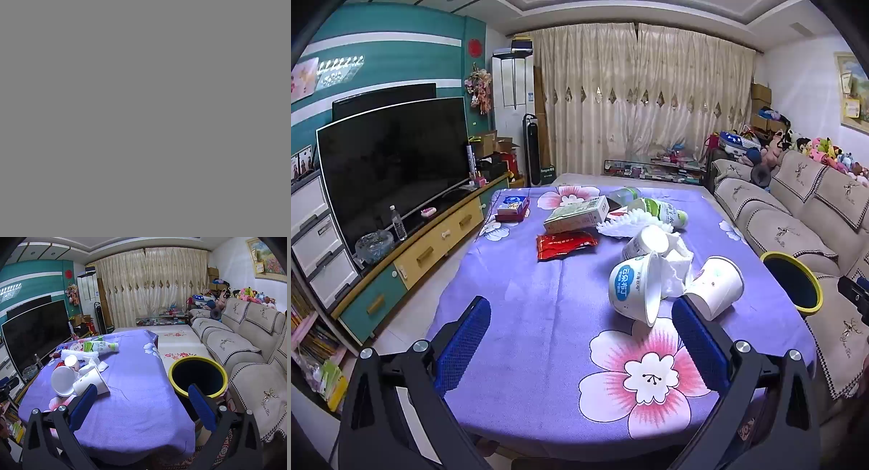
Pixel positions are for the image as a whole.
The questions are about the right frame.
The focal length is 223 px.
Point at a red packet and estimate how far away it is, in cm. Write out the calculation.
Location: (566, 245)
Endpoints: (536, 248), (597, 241)
Size in pixels = √((597 - 536)² + (248 - 241)²) = 61 px
True size ≈ 11.1 cm
Depth = focal length × true size / size in pixels = 223 × 11.1 / 61 = 40.6 cm
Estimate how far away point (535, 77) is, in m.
2.25
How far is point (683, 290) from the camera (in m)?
0.29
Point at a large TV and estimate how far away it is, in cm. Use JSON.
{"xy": [396, 162], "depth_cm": 112.5}
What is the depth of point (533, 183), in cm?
259.7
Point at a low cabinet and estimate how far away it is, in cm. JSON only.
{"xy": [436, 246], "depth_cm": 135.3}
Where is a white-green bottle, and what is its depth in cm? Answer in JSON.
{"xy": [663, 211], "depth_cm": 40.1}
